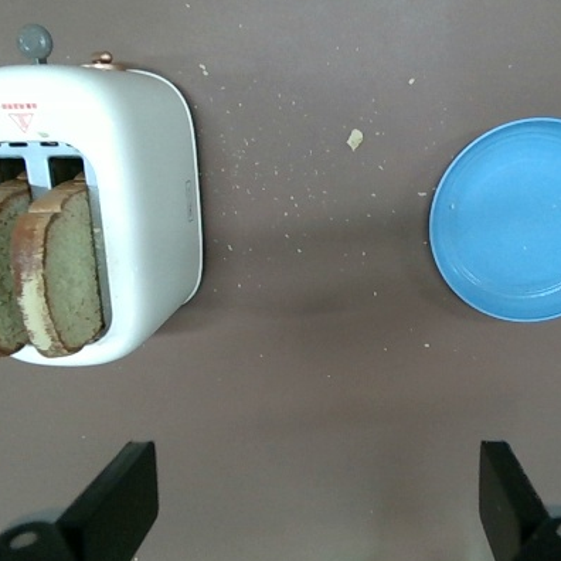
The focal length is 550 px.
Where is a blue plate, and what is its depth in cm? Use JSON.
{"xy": [534, 221], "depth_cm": 54.0}
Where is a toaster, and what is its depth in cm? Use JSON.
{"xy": [105, 122], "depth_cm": 37.4}
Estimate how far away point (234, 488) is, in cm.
62.9
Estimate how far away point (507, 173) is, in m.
0.529
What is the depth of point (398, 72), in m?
0.512
